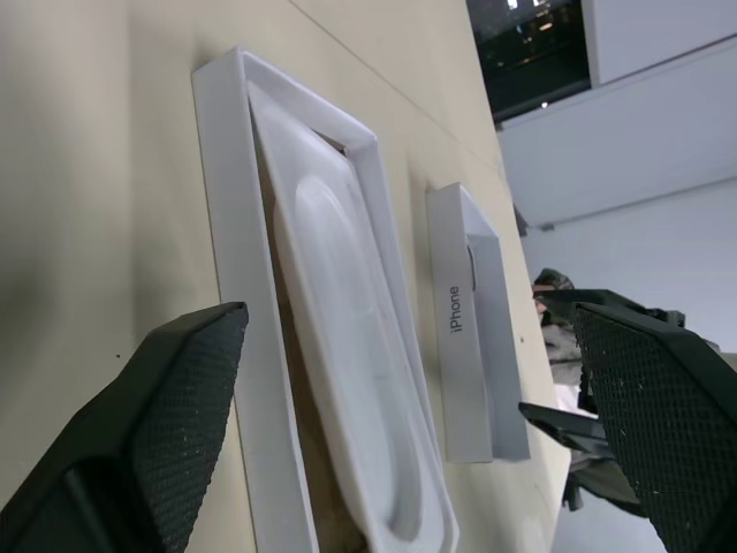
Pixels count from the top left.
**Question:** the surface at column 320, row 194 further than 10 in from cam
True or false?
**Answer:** false

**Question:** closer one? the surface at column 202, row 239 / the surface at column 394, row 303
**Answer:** the surface at column 202, row 239

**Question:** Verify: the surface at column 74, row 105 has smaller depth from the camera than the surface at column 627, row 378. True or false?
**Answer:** false

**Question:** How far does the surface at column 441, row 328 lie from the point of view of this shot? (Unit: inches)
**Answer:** 12.6 in

